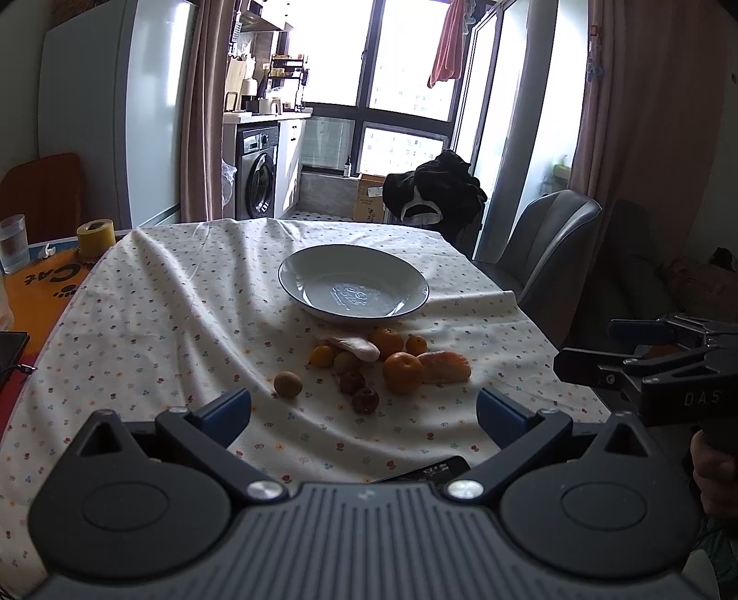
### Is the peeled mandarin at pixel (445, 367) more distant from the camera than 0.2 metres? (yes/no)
Yes

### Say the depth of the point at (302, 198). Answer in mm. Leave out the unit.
3030

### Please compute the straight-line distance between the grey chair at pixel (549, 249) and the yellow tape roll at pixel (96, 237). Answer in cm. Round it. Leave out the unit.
123

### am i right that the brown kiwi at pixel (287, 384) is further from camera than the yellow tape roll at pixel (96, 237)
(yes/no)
No

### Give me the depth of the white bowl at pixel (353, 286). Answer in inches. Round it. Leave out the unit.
20

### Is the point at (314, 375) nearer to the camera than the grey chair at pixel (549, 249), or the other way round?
point at (314, 375)

